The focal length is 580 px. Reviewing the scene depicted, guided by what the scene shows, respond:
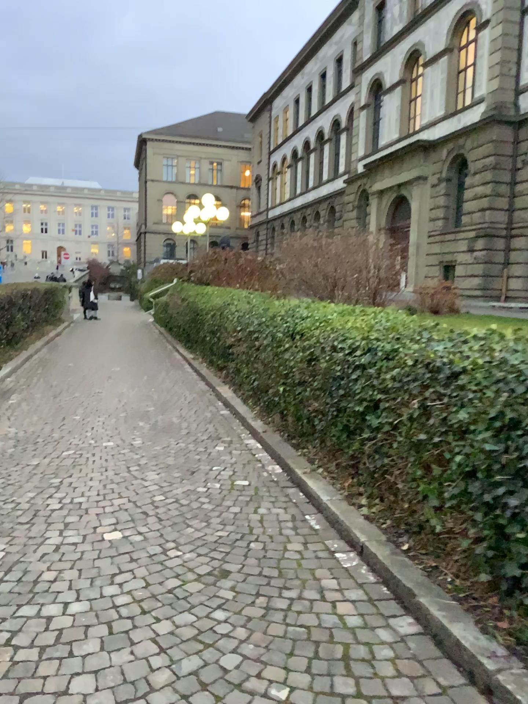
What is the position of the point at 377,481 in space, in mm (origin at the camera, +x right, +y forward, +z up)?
(736, 3760, -885)

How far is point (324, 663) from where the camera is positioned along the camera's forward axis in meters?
2.30

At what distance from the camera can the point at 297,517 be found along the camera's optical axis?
372 cm

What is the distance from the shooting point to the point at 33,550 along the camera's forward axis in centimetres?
323

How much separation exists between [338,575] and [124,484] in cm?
192

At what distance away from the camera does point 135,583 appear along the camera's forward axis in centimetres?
286

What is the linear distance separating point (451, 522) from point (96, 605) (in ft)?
5.78

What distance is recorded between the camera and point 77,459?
484cm

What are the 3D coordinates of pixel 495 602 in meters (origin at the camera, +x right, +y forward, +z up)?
(1.01, 2.54, -1.12)

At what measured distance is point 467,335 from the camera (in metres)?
3.79

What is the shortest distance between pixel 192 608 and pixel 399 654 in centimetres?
92

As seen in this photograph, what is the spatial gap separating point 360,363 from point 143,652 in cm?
255

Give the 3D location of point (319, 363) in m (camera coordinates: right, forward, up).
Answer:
(0.47, 4.86, -0.16)

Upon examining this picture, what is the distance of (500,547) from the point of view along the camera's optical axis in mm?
2625

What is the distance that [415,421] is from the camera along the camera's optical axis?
3.42 meters

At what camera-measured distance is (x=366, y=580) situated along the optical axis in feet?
9.60

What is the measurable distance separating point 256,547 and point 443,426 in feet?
4.06

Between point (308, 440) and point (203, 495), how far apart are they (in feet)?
3.85
